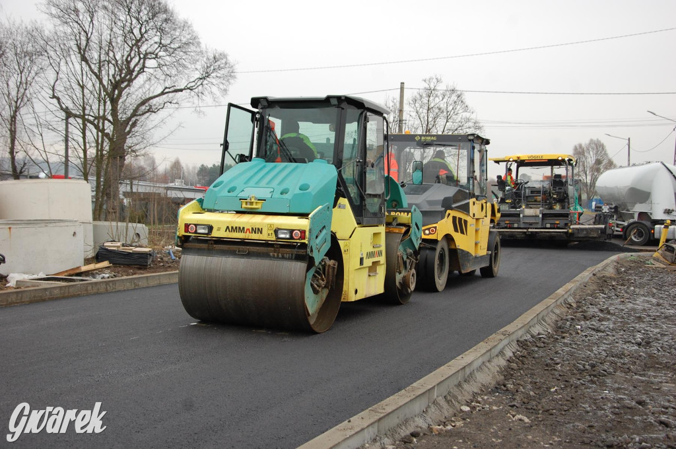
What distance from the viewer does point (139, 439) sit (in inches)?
146

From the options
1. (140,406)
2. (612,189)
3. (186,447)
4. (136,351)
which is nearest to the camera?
(186,447)

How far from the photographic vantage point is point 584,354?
6652 millimetres

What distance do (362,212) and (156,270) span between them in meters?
5.79

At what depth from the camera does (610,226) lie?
68.7ft

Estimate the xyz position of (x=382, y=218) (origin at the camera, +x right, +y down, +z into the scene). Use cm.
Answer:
(60, -8, 830)

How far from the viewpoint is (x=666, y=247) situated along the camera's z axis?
1672cm

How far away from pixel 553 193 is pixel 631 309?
12.8 metres

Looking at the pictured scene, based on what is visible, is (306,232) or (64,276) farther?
(64,276)

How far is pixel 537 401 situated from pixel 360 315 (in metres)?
3.50

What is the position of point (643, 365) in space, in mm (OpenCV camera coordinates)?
(3146, 1452, 6328)

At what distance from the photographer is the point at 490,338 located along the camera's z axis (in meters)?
6.42

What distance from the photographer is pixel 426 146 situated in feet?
38.8

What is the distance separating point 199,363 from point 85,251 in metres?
7.81

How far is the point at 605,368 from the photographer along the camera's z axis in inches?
237

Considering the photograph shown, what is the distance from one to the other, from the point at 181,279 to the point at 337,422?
3073mm

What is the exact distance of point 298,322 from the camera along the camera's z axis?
21.0 feet

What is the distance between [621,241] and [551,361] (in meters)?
20.1

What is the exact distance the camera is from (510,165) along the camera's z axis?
22828mm

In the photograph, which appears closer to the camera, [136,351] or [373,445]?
[373,445]

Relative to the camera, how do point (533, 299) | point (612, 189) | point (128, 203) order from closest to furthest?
point (533, 299), point (128, 203), point (612, 189)

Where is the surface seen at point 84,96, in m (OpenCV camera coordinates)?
(-7.98, -4.04, 19.31)

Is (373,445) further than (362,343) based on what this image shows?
No
